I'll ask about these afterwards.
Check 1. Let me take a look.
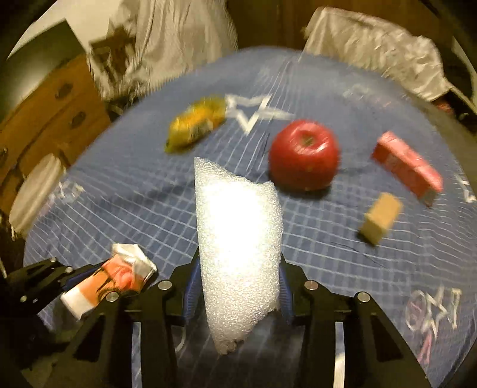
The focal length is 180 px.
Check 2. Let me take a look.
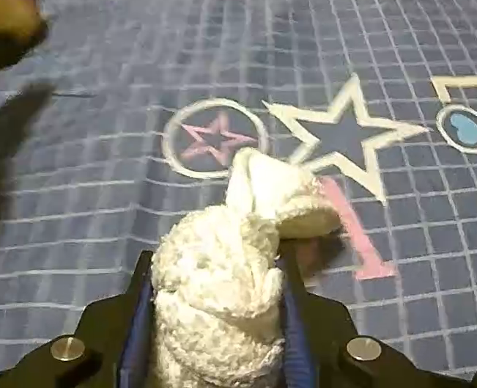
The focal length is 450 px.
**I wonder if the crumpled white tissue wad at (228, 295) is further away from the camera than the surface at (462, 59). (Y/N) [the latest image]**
N.

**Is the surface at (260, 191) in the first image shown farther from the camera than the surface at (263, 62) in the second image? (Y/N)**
N.

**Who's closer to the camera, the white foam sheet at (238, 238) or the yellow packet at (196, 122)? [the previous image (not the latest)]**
The white foam sheet.

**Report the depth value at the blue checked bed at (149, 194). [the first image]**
21 cm.

